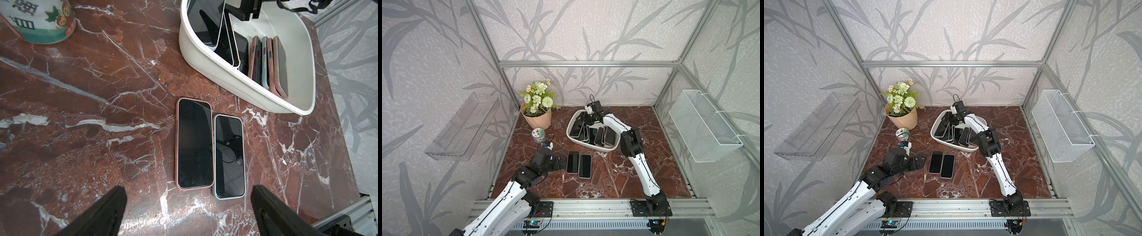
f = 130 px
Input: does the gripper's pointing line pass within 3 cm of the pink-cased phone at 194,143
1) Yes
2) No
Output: 2) No
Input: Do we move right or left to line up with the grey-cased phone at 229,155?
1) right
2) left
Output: 1) right
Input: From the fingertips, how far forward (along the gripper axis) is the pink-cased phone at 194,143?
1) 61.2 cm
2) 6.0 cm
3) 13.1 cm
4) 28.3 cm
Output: 3) 13.1 cm
